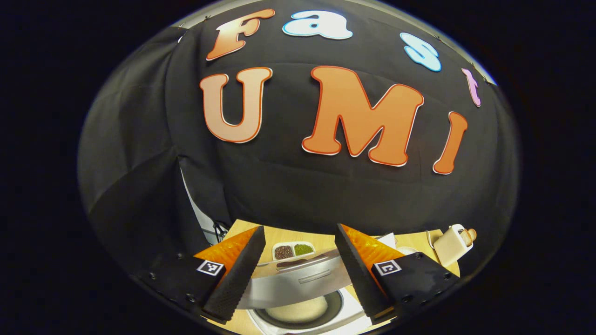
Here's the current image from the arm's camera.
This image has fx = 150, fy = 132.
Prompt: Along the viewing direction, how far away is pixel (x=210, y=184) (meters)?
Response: Around 0.698 meters

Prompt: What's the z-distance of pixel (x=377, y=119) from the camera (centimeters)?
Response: Around 36.3 centimeters

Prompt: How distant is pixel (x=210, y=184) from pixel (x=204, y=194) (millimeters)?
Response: Around 81 millimeters

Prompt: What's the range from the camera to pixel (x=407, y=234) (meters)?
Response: Around 0.525 meters

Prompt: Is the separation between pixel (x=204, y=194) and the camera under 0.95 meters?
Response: Yep

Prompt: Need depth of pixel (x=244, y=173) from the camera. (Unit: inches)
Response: Around 22.1 inches

